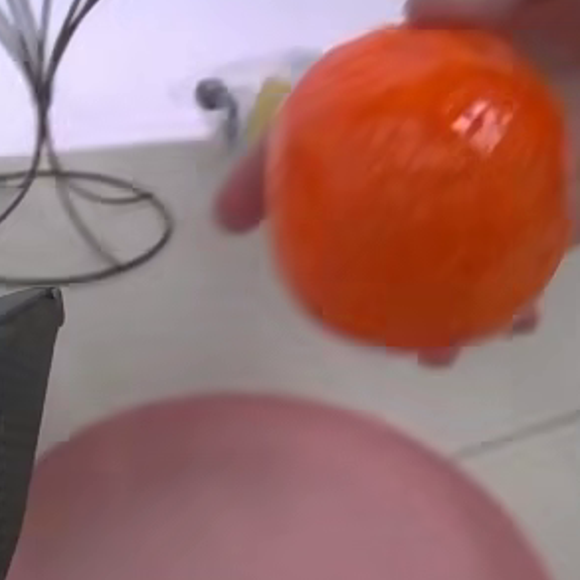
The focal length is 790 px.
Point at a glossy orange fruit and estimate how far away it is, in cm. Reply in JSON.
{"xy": [420, 143], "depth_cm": 12.2}
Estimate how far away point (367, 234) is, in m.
0.129
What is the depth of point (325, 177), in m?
0.131
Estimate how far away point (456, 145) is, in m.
0.122
